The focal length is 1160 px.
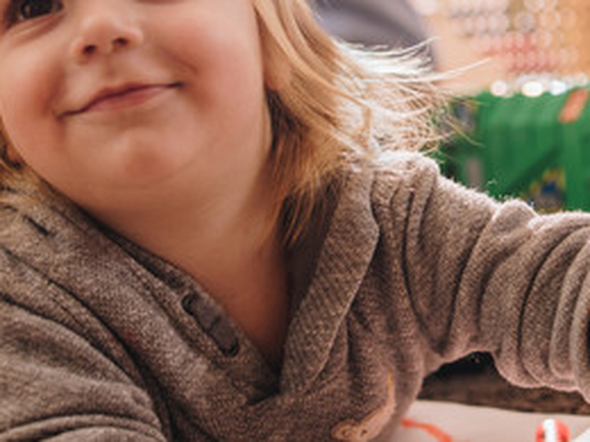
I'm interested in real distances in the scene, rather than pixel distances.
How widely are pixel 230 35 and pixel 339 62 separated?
0.10 meters

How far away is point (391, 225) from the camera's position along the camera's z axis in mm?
582

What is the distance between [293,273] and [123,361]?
3.9 inches

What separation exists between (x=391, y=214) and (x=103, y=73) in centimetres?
16

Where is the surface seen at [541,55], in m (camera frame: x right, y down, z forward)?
(0.43, -0.29, 2.00)

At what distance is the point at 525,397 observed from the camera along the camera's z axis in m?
0.77

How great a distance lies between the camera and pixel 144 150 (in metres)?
0.52

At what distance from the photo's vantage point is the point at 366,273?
58cm

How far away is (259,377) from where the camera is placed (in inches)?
22.9

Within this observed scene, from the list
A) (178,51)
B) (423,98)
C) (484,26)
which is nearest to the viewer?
(178,51)

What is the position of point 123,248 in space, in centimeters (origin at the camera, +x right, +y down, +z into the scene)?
(-8, 1, 57)

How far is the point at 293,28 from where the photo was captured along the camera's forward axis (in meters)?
0.61

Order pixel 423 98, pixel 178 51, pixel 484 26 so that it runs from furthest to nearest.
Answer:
pixel 484 26
pixel 423 98
pixel 178 51

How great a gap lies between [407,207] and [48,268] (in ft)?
0.55

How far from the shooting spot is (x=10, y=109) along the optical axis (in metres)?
0.54

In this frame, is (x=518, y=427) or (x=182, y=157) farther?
(x=518, y=427)

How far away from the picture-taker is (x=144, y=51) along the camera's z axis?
1.72 feet

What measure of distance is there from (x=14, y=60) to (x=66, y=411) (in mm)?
155

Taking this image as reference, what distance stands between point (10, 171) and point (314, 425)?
0.64ft

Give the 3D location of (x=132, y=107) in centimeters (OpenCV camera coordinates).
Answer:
(-7, -5, 52)

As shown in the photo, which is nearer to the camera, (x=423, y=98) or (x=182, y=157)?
(x=182, y=157)

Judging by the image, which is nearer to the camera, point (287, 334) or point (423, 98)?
point (287, 334)

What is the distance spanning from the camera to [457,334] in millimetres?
576
